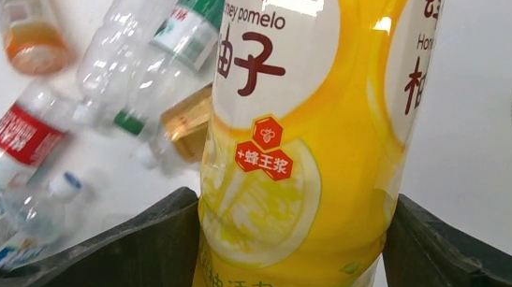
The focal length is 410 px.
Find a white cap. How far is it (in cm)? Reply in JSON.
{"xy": [65, 185], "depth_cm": 43.7}
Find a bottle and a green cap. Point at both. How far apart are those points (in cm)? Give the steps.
Bottle: pixel (331, 11), depth ≈ 8.4 cm
Green cap: pixel (125, 120), depth ≈ 45.3 cm
Offset across the image ≈ 20.0 cm
Depth offset = 45.3 - 8.4 = 36.9 cm
Straight-line distance = √(offset across the image² + depth offset²) = √(20.0² + 36.9²) = 42.0 cm
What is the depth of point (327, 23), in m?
0.09
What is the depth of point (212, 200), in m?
0.11
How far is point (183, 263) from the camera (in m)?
0.12
